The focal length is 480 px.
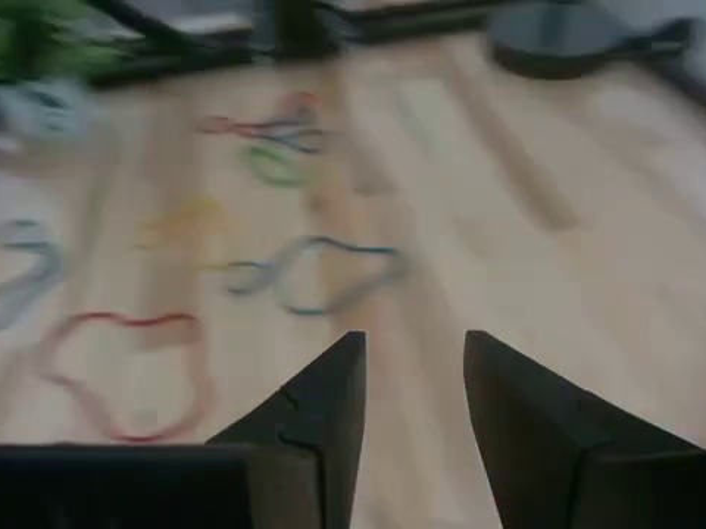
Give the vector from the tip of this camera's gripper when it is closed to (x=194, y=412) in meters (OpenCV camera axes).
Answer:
(-0.110, 0.070, 0.184)

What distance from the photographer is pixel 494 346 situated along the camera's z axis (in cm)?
9.7

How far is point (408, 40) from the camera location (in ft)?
2.020

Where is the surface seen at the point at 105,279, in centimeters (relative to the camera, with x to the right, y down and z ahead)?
(-18.9, 1.2, 37.2)

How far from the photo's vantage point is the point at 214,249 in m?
0.386

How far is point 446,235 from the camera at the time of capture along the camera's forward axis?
374 millimetres

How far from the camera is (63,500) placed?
38 mm

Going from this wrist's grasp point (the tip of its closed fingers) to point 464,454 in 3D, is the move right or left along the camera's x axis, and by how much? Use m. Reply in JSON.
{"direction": "right", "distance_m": 0.047}

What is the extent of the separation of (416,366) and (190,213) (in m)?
0.239

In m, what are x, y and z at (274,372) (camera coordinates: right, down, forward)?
(-0.049, 0.068, 0.305)

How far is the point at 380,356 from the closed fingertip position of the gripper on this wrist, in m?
0.203

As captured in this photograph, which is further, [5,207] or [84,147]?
[84,147]

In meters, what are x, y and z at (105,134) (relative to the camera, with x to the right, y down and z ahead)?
(-0.262, -0.138, 0.516)

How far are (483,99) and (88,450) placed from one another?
20.87 inches

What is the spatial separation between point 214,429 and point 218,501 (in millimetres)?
268

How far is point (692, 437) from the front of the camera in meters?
0.255

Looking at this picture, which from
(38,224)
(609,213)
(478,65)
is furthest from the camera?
(478,65)

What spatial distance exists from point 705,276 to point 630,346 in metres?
0.089

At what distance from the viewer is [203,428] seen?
0.284 metres

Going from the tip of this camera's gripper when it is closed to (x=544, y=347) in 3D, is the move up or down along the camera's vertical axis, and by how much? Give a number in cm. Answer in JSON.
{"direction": "down", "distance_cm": 3.4}

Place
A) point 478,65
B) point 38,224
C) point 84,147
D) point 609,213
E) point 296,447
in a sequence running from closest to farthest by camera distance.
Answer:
point 296,447, point 609,213, point 38,224, point 84,147, point 478,65

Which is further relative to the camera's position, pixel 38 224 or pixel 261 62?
pixel 261 62

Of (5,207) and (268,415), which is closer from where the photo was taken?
(268,415)

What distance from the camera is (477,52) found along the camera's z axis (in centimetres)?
58.0

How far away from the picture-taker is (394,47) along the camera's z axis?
1.986 ft

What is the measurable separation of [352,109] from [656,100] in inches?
12.36

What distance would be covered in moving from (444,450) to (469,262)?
0.469 feet
